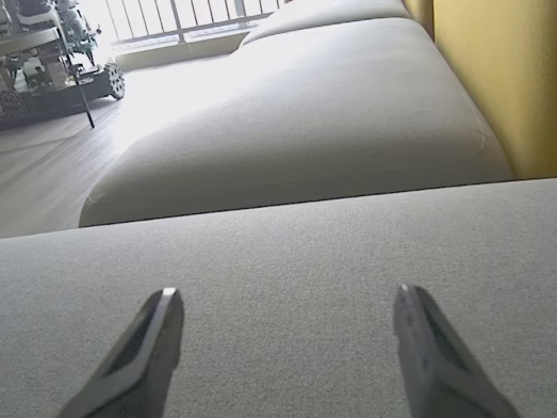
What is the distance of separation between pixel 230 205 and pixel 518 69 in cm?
37.2

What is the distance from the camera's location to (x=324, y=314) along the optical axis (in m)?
0.299

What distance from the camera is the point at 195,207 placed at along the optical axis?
672 millimetres

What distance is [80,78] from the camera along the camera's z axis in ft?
9.876

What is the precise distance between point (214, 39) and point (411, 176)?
3.543m

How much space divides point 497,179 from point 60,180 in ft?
5.541

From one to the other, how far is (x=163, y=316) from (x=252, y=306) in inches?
8.92

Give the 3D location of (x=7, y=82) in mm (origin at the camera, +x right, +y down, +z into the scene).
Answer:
(-1567, -728, 3120)

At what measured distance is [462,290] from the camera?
297 mm

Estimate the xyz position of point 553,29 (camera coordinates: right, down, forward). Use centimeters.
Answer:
(27.0, -17.6, 53.0)

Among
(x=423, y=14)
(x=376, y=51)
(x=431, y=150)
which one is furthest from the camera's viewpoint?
(x=423, y=14)

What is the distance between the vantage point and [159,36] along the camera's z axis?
4.094 meters

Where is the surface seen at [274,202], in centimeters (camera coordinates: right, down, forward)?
(-0.5, -0.8, 65.3)

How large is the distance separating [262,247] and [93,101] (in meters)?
2.958

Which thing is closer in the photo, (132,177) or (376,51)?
(132,177)

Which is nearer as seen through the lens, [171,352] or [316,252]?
[171,352]

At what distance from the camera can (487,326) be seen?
0.874 ft

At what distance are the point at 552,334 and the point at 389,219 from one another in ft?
0.541

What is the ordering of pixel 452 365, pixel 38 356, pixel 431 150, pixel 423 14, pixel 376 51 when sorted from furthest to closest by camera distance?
pixel 423 14 > pixel 376 51 > pixel 431 150 > pixel 38 356 > pixel 452 365

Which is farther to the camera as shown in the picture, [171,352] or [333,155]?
[333,155]

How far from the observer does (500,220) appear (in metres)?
0.372

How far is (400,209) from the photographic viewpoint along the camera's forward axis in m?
0.417

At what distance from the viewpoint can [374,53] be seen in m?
1.068
